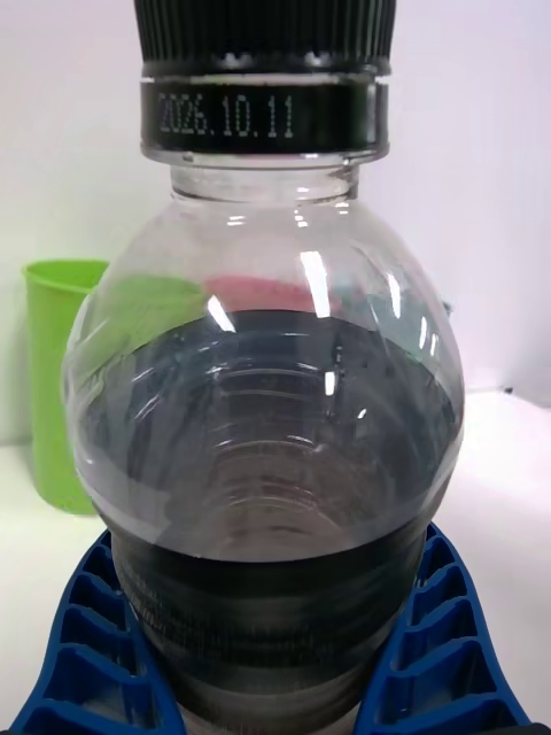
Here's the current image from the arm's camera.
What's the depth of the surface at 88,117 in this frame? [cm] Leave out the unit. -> 44.1
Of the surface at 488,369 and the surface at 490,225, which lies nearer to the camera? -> surface at 490,225
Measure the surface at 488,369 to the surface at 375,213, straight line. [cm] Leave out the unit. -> 49.7
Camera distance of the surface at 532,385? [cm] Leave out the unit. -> 108.5
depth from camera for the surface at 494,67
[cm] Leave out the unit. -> 63.8
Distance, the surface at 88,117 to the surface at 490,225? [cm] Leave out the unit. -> 65.3
